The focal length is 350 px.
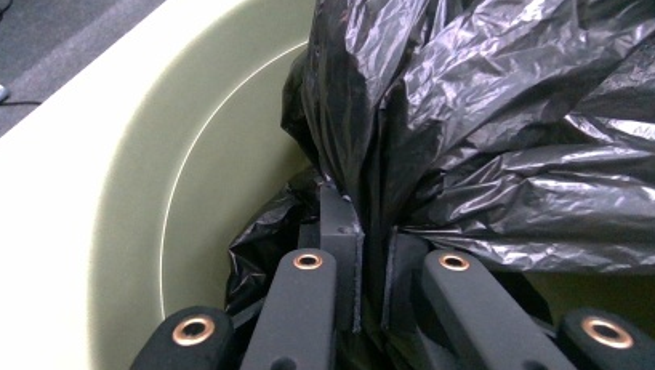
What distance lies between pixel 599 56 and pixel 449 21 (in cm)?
3.9

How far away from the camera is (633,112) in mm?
89

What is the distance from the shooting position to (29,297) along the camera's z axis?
0.273 metres

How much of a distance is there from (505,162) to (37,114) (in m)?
0.452

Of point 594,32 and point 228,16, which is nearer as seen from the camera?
point 594,32

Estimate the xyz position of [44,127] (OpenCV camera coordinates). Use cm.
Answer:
(-29.3, -6.0, 35.4)

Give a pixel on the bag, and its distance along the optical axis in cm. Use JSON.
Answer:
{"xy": [471, 125], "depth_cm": 8.5}

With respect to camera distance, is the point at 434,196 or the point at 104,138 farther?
the point at 104,138

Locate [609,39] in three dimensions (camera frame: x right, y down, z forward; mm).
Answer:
(72, -37, 88)

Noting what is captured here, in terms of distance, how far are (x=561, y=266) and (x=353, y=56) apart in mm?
73

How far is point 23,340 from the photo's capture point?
0.258 meters

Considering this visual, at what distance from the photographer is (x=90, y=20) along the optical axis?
1.425m

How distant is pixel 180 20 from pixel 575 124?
461 millimetres

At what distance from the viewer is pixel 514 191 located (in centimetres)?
8.7

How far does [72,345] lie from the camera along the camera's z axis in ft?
0.838

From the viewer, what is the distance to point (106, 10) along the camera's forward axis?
57.13 inches

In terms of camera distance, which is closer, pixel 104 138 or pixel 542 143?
pixel 542 143

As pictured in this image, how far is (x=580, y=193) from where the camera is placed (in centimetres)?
8.5
